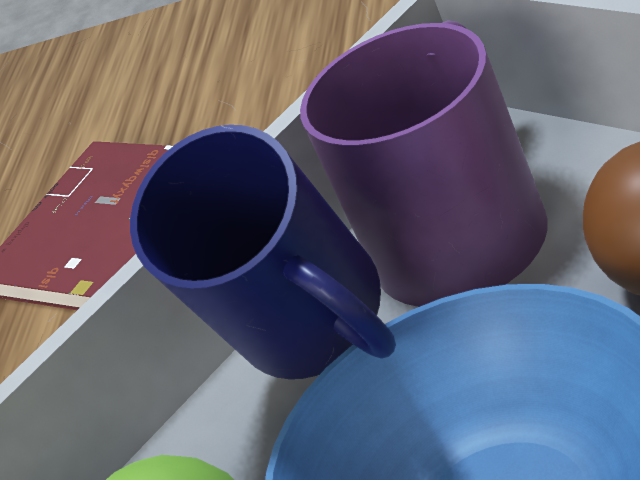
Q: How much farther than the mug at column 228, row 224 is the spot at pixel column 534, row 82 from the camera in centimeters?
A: roughly 11.3 centimeters
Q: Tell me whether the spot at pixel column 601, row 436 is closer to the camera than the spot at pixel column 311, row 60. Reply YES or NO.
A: YES
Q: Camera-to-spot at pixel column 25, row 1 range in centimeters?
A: roughly 305.9 centimeters
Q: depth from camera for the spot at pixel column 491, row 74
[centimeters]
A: roughly 64.3 centimeters
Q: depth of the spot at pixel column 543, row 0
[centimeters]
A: roughly 70.3 centimeters
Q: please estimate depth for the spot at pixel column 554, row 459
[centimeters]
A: roughly 58.0 centimeters
